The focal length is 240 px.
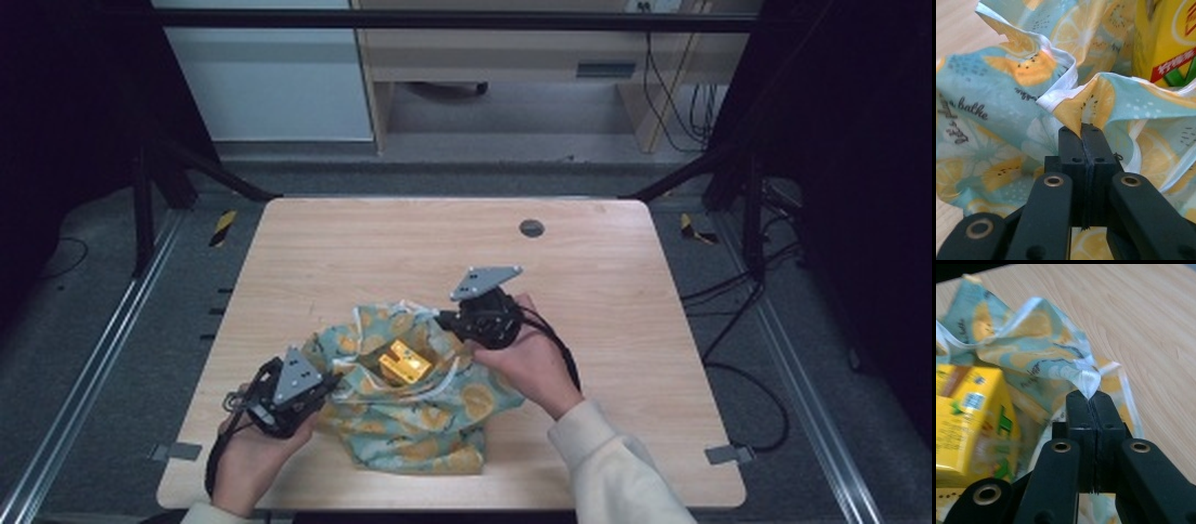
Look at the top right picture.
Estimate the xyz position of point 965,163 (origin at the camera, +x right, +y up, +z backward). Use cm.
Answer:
(-4.0, -1.3, -9.2)

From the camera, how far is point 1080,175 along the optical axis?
7.9 cm

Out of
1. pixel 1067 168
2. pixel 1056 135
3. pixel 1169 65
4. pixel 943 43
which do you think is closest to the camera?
pixel 1067 168

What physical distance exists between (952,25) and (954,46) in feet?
0.164

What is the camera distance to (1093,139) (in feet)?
0.301

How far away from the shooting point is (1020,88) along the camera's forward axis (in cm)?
9.1

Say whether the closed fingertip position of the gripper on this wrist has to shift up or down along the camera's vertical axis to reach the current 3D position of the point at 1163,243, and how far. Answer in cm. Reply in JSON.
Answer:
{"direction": "down", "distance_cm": 1.7}

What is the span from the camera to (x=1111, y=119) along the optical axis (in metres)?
0.097

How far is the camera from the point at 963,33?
30.0 cm

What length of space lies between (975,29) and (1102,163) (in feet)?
0.963

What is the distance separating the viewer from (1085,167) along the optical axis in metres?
0.079

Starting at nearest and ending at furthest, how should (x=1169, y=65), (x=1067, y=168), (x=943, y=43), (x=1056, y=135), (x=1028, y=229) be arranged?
(x=1028, y=229) < (x=1067, y=168) < (x=1056, y=135) < (x=1169, y=65) < (x=943, y=43)

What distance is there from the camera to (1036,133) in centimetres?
9.4

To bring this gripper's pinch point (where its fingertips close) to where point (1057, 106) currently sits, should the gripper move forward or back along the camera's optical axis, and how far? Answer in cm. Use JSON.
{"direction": "back", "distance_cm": 2.5}

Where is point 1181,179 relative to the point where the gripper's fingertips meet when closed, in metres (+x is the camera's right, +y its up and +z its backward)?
(0.052, -0.018, -0.006)

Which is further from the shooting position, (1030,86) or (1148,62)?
(1148,62)

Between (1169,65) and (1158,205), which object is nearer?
(1158,205)

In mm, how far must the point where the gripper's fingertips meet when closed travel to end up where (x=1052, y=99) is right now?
32

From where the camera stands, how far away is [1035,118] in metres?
0.091

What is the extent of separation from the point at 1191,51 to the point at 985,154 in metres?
0.112

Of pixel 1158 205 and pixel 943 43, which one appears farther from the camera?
pixel 943 43

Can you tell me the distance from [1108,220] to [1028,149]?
0.041m

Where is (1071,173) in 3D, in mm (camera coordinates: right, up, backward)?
(1, -15, -78)

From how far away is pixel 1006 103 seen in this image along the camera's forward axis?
0.331 ft

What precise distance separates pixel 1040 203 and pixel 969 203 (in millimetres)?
54

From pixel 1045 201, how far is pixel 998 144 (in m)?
0.056

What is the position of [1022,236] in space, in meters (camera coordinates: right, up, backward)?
(-0.010, -0.023, -0.051)
